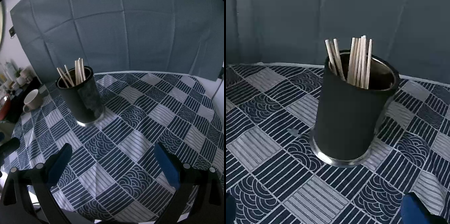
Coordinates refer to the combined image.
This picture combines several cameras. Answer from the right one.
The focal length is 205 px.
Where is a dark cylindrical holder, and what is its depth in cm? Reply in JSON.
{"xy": [350, 117], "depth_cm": 27.4}
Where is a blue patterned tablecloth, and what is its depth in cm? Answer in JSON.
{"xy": [311, 203], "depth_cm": 30.7}
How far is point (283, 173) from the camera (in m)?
0.336
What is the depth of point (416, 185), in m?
0.346
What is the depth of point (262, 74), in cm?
50.2
